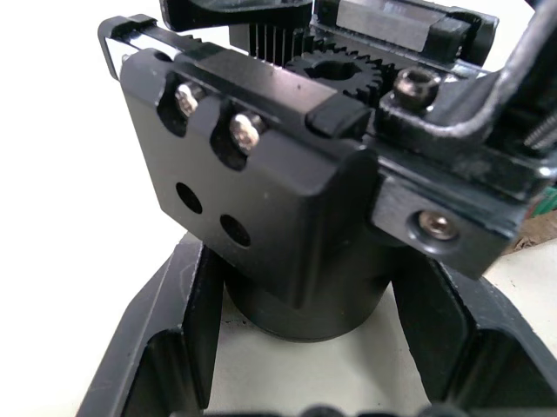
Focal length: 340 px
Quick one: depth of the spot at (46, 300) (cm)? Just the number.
8.9

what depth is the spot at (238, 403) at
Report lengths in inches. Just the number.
3.0

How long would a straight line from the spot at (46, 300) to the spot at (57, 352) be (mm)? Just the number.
15

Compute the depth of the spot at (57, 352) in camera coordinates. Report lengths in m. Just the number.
0.081

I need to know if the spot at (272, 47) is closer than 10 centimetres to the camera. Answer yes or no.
yes

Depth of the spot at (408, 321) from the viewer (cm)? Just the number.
7.4

